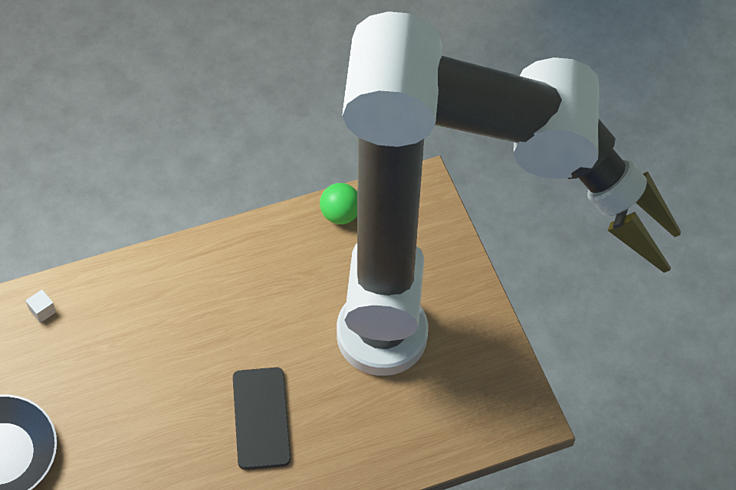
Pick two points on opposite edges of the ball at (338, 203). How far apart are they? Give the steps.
Physical span ≈ 6.5 cm
Edge pixels: (338, 183), (338, 223)
Span in the image = 223 - 183 = 40 px
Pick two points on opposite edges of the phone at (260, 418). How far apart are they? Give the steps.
Physical span ≈ 7.6 cm
Edge pixels: (236, 420), (287, 416)
Span in the image = √((287 - 236)² + (420 - 416)²) = 51 px
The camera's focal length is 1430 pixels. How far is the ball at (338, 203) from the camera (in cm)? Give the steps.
Distance = focal length · physical span / span in the image = 1430 · 6.5 / 40 = 232.4 cm
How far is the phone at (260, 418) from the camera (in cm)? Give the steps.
Distance = focal length · physical span / span in the image = 1430 · 7.6 / 51 = 213.1 cm
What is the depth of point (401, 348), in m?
2.16
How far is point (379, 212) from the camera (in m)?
1.84
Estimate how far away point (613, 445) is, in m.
3.00
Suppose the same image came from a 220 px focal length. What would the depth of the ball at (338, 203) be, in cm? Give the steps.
Distance = focal length · physical span / span in the image = 220 · 6.5 / 40 = 35.8 cm
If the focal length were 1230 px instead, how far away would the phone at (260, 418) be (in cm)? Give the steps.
Distance = focal length · physical span / span in the image = 1230 · 7.6 / 51 = 183.3 cm
